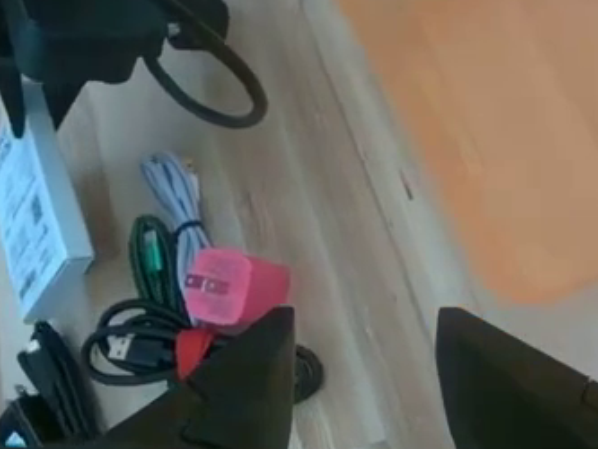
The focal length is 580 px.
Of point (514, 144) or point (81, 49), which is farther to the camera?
point (514, 144)

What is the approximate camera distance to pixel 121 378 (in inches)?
11.94

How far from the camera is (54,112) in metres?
0.34

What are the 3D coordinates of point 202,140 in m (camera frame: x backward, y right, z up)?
(-0.349, -0.057, 0.049)

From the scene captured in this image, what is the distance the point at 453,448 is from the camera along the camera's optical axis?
9.80 inches

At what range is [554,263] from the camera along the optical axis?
0.24 meters

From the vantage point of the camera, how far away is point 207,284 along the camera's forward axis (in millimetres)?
278

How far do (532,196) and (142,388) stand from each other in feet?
0.77

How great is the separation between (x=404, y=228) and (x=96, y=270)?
0.666 ft

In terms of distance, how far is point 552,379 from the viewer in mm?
74

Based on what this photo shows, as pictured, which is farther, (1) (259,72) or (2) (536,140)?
(1) (259,72)

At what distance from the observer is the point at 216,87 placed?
1.151 ft

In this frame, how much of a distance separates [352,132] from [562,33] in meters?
0.11

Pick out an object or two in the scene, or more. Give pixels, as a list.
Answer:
- green cable (148,252)

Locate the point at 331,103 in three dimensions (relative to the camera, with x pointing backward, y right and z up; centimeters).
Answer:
(-31.0, 1.7, 6.4)

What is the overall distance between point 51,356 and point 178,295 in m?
0.09

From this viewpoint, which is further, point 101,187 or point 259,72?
point 101,187

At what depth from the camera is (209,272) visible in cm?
27.8
